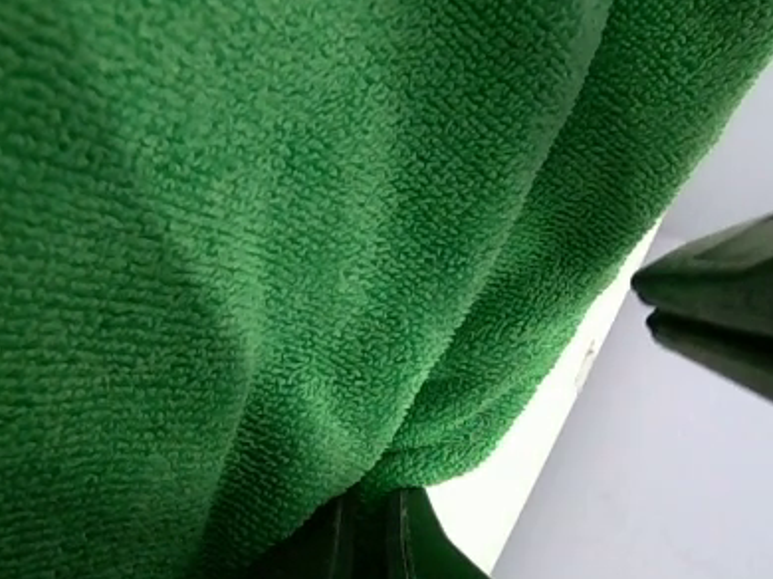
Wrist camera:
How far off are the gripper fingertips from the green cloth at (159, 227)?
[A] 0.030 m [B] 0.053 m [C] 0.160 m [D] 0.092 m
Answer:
D
